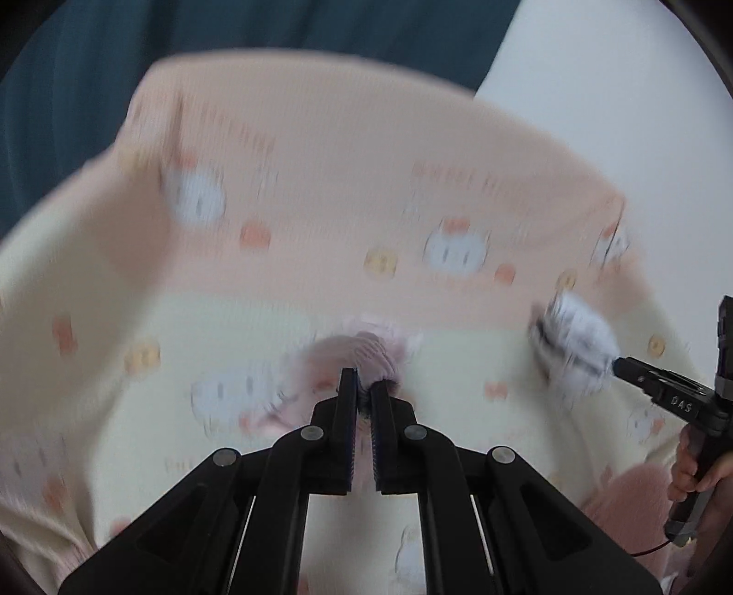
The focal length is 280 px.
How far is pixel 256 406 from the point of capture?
346 mm

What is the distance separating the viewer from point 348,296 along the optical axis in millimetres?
548

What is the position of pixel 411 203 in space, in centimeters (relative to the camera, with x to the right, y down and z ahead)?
(9.7, -20.1, 57.7)

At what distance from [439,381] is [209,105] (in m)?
0.65

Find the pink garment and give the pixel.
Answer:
(367, 355)

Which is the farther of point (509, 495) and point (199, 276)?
point (199, 276)

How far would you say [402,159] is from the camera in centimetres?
51.6

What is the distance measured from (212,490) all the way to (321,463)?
0.103 feet

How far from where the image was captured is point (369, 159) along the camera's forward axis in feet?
1.67

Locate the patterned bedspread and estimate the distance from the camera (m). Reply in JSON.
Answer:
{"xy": [321, 182], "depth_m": 0.524}

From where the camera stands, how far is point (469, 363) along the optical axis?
0.50 metres

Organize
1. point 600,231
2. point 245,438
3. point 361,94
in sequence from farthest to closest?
point 600,231 > point 361,94 > point 245,438

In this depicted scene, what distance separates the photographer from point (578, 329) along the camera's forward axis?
455 mm

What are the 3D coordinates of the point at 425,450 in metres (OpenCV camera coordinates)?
(0.017, 0.042, 0.069)

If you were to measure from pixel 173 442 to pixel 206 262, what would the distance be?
36.5 centimetres

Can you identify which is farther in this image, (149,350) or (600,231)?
(600,231)

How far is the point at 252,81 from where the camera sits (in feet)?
1.23

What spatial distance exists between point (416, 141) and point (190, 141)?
442mm

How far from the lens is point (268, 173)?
49.1cm
